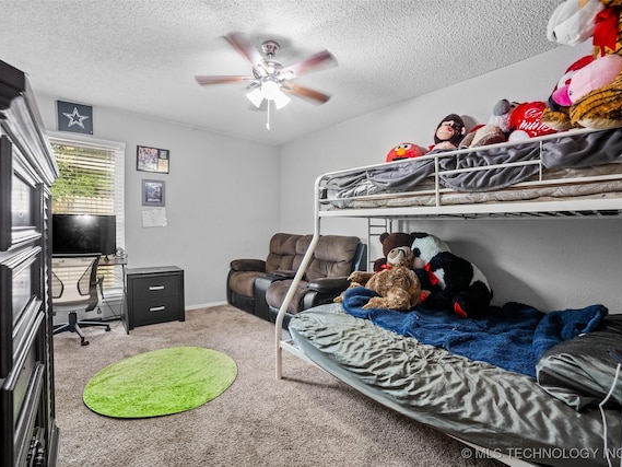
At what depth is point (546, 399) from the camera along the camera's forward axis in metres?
1.09

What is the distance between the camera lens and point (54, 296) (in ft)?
8.88

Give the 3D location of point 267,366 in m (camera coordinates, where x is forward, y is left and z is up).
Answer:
(2.33, 0.33, -1.01)

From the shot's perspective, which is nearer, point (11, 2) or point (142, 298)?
point (11, 2)

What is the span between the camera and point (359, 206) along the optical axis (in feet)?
6.78

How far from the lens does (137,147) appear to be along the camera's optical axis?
3.58 metres

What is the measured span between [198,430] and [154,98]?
3.00 m

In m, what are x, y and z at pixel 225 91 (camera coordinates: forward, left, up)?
(2.91, 0.81, 1.36)

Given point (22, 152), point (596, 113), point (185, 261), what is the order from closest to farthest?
point (22, 152), point (596, 113), point (185, 261)

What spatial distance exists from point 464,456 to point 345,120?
3391mm

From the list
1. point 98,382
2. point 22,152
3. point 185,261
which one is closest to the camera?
point 22,152

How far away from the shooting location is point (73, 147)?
3.25 meters

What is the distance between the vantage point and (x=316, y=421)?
66.1 inches

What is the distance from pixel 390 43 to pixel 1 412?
8.41 ft

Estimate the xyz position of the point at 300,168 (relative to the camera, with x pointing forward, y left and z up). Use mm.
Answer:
(4453, 159, 944)

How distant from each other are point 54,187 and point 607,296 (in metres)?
4.82

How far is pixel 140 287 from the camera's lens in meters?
3.20

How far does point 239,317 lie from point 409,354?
253 centimetres

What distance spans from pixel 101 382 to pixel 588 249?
344 centimetres

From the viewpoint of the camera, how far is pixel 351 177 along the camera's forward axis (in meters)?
2.17

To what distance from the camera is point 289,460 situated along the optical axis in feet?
4.59

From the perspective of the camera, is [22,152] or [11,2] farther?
[11,2]
